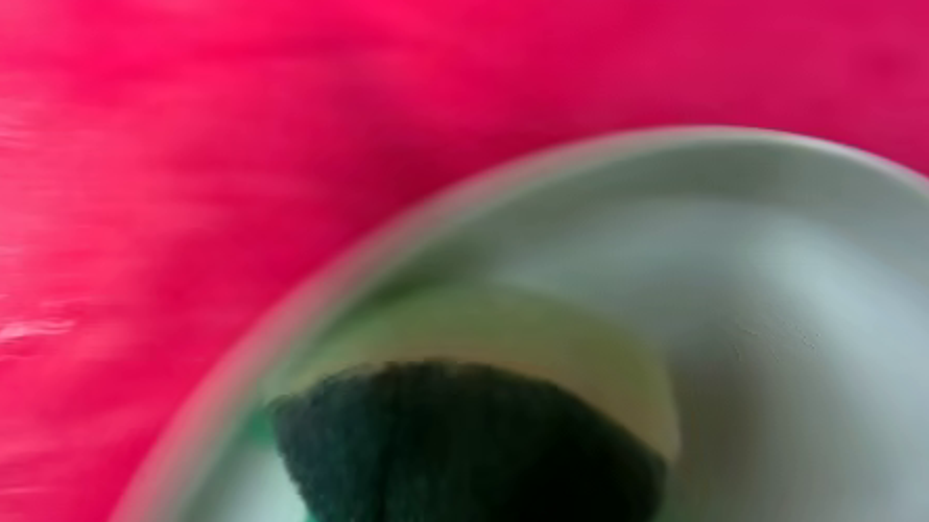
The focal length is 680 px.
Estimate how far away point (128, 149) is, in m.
0.091
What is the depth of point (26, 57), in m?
0.087
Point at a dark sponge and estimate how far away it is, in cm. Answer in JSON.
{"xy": [412, 472], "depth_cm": 9.6}
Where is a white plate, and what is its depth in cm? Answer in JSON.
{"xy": [879, 495], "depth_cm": 12.9}
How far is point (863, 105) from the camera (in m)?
0.122
